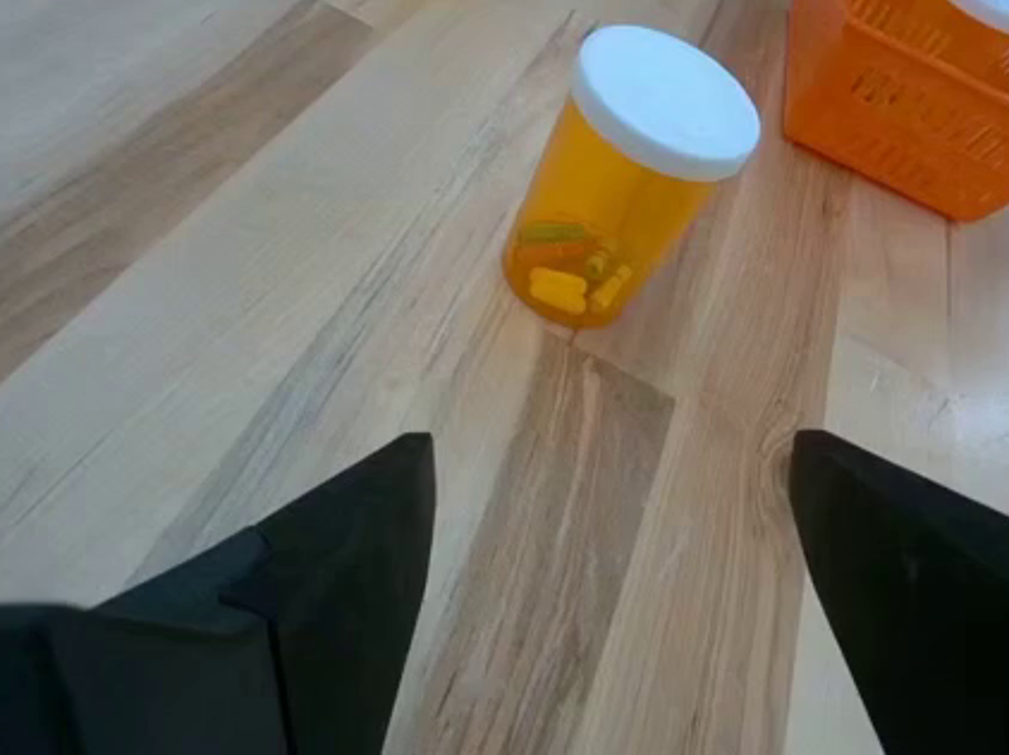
Give an estimate of the overall length of the pill bottle at 653,134. Reply in plain English.
Answer:
A ruler laid along the pill bottle at 653,134 would read about 0.076 m.
Please work out how wide the pill bottle at 653,134 is. Reply in plain English.
Answer:
To fit around the pill bottle at 653,134, the fingers should spread 0.039 m.
Estimate the camera's range to the orange basket at 962,137. Reply in plain English.
Answer:
The orange basket at 962,137 has a depth from the camera of 0.280 m.
